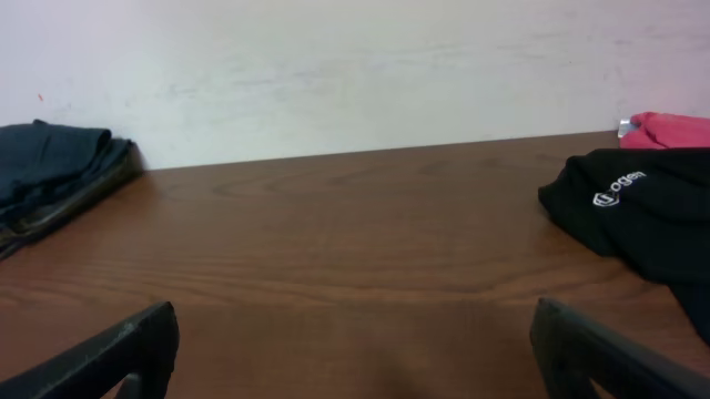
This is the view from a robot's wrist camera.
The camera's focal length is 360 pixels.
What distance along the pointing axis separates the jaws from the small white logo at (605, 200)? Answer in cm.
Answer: 23.9 cm.
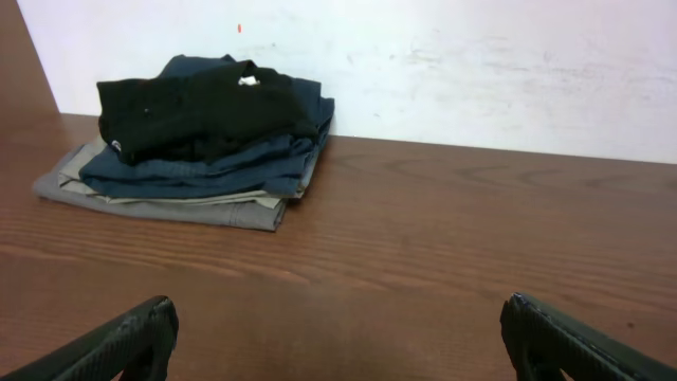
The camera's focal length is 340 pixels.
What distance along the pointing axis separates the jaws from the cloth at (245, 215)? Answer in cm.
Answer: 24.5 cm.
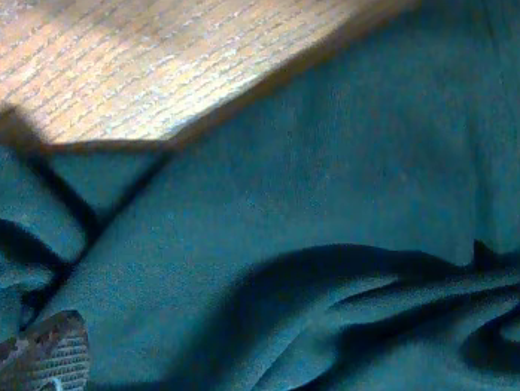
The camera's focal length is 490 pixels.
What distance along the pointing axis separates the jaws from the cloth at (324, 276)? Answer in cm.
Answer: 7.9 cm.
